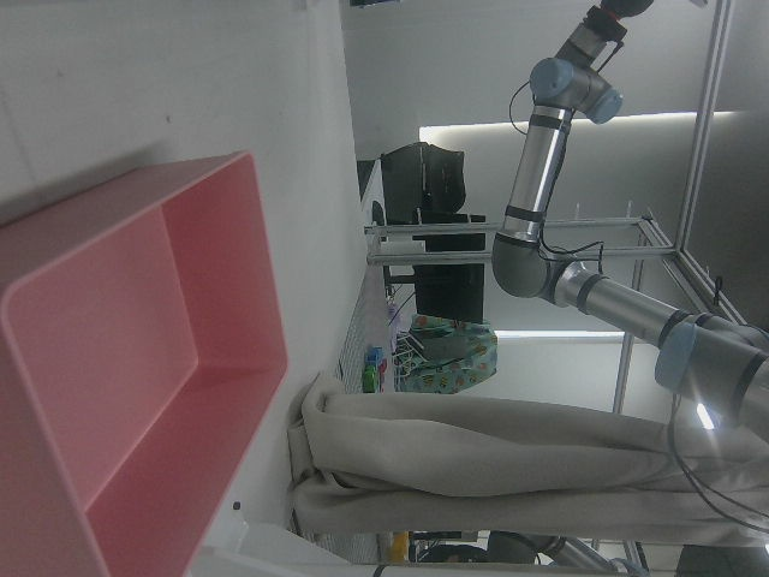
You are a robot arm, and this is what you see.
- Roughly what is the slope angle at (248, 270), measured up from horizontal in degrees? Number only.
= 89
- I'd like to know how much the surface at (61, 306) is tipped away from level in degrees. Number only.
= 1
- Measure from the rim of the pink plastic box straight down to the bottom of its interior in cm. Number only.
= 9.9
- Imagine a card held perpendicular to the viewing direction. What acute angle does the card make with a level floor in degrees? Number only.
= 82
